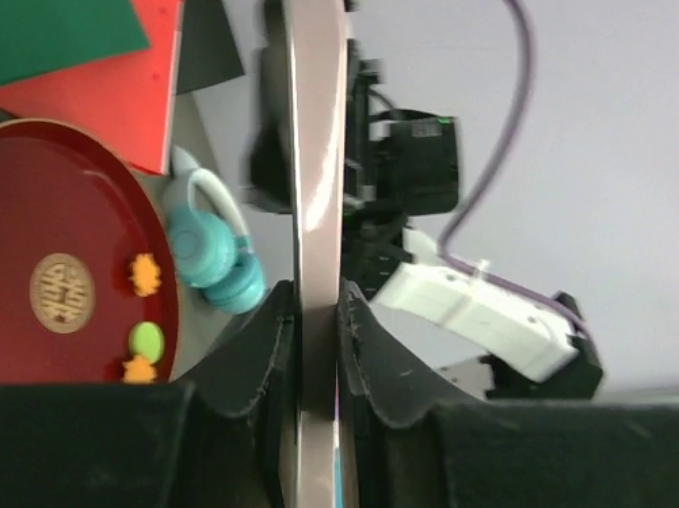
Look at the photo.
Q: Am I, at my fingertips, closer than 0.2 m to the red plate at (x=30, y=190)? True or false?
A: False
